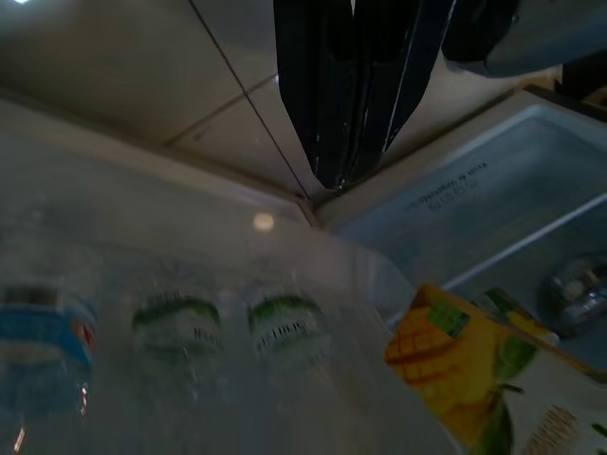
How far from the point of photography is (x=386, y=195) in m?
0.672

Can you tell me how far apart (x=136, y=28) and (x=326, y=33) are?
519 millimetres

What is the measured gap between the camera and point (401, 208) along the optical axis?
2.190 feet

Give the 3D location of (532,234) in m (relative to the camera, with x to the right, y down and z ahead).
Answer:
(0.337, 0.000, 0.549)

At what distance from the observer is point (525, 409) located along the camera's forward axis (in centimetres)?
20.9

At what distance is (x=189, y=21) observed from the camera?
0.497 meters

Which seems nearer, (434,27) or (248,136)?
(434,27)

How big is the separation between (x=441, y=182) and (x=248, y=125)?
1.148 feet

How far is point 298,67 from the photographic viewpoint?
75 mm

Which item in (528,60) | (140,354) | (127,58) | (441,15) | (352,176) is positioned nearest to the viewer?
(441,15)

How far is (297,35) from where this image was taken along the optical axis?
0.069 m

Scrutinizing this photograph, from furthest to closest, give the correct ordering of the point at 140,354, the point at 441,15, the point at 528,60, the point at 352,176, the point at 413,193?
1. the point at 413,193
2. the point at 528,60
3. the point at 140,354
4. the point at 352,176
5. the point at 441,15

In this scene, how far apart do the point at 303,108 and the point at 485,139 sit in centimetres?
71.0

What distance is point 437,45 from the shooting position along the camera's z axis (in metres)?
0.071

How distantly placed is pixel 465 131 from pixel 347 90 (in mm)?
708

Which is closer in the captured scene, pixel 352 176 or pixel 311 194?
pixel 352 176

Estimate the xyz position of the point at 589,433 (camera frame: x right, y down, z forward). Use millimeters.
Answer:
(138, 96, 180)

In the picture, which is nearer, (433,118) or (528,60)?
(528,60)

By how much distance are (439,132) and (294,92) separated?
2.394 ft

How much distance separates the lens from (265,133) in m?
0.641

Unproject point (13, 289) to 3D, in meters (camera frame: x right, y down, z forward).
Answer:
(-0.139, 0.026, 0.178)

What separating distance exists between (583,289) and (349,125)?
676 mm

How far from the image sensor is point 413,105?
8.1 cm
